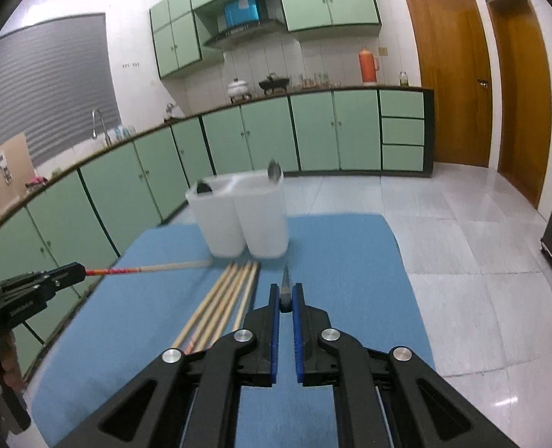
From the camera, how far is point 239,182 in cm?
35.7

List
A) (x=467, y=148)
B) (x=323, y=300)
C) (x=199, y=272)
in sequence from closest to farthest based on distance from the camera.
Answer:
(x=323, y=300) < (x=199, y=272) < (x=467, y=148)

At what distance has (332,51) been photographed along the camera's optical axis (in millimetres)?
1804

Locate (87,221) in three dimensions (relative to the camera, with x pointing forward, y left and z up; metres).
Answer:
(1.124, 1.213, 0.027)

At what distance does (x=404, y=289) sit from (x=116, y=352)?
41.8 centimetres

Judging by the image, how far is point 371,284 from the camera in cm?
28.5

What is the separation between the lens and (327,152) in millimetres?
1917

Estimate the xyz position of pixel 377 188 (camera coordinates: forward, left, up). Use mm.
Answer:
(1656, -782, 277)

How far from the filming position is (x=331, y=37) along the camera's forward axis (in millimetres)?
1711

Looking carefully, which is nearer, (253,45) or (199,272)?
(199,272)

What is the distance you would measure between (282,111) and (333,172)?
0.71m

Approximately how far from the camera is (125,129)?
70.04 inches

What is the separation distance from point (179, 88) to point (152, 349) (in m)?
3.04

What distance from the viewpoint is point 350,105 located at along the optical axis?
1.62 meters

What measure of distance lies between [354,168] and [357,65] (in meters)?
1.11

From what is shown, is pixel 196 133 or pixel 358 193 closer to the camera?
pixel 358 193

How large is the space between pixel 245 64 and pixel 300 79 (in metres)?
0.86

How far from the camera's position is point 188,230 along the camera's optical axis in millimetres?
509

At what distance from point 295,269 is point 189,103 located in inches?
119.44

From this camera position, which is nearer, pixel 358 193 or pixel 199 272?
pixel 199 272

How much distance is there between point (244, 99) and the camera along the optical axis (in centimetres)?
207.9

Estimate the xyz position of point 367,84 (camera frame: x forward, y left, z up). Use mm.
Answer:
(1510, -722, 1131)

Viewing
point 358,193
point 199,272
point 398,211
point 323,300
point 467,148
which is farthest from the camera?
point 467,148
